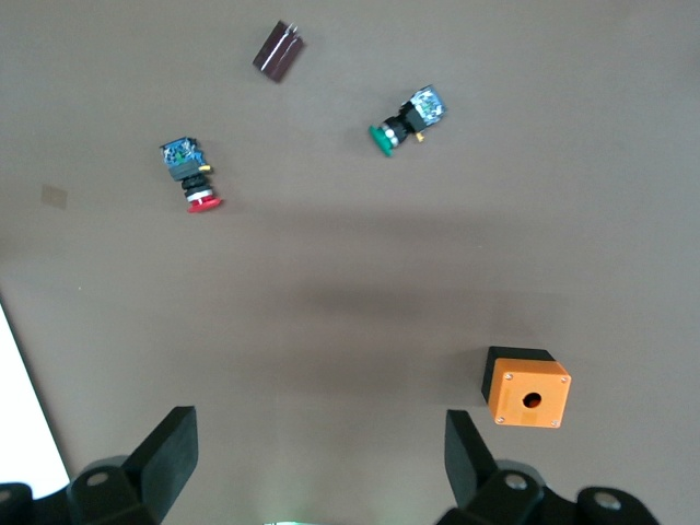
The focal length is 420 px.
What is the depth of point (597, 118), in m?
0.455
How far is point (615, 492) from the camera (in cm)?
9.8
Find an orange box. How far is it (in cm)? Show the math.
Position in the image: (526, 385)
Edge pixels: (484, 384), (568, 391)
Span in the image = √((568 − 484)² + (391 − 384)²) = 84 px
Physical span ≈ 9.6 cm
Depth = focal length × physical span ÷ span in the image = 420 × 9.6 ÷ 84 = 48.0 cm
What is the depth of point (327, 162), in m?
0.478
